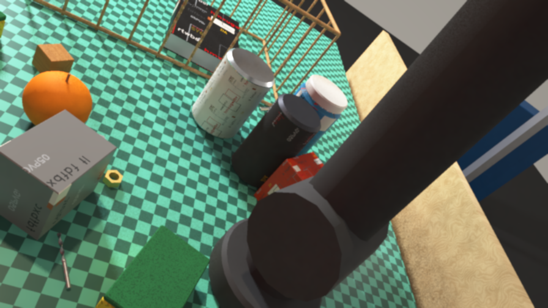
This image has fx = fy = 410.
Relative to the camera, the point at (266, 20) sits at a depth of one hundred one centimetres.
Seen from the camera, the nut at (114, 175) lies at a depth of forty-three centimetres.
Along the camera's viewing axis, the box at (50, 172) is thirty-two centimetres out.
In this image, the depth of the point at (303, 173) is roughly fifty-one centimetres.
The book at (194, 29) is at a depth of sixty-nine centimetres.
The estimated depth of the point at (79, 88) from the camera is forty-one centimetres.
